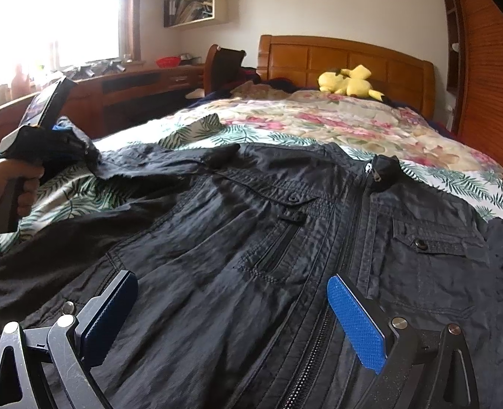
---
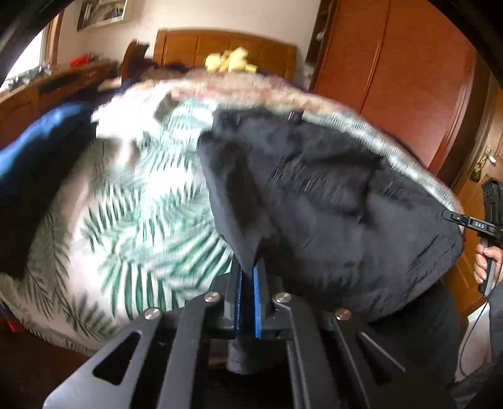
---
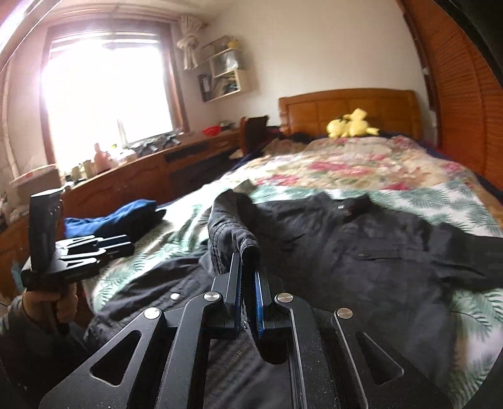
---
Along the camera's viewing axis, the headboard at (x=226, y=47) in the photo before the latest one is 136 centimetres out.
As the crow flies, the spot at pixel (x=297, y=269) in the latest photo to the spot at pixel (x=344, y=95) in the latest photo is 181 centimetres.
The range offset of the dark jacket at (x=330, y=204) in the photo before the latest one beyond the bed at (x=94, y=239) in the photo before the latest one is 8 centimetres.
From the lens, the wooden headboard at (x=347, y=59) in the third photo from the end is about 135 centimetres away.
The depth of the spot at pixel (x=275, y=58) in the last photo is 160 centimetres.
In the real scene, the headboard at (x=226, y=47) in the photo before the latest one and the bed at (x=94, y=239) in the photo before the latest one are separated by 199 centimetres, point to point.
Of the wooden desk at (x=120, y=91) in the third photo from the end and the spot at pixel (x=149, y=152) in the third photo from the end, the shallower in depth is the spot at pixel (x=149, y=152) in the third photo from the end.
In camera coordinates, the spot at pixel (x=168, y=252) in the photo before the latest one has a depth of 16 centimetres.
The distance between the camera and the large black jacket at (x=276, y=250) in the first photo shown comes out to 21 centimetres.
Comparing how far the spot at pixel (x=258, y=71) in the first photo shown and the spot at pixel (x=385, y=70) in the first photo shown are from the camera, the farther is the spot at pixel (x=258, y=71) in the first photo shown.
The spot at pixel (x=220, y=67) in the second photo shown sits 133 centimetres from the camera.
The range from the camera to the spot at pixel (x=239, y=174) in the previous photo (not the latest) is 24 centimetres.
